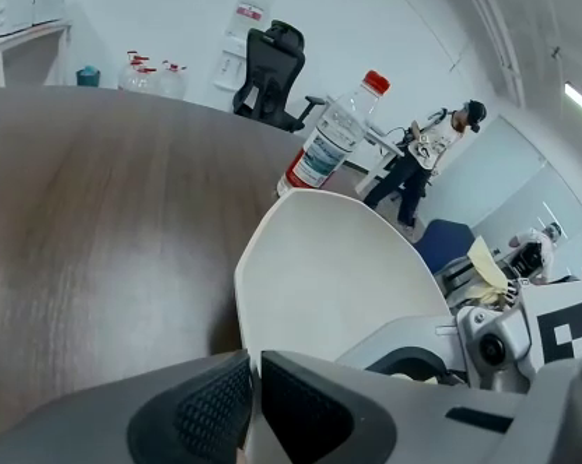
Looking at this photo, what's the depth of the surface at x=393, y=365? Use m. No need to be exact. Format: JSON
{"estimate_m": 0.12}

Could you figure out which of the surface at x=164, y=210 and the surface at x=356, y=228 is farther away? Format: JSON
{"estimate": "surface at x=356, y=228"}

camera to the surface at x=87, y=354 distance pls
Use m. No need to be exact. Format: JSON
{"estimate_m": 0.10}

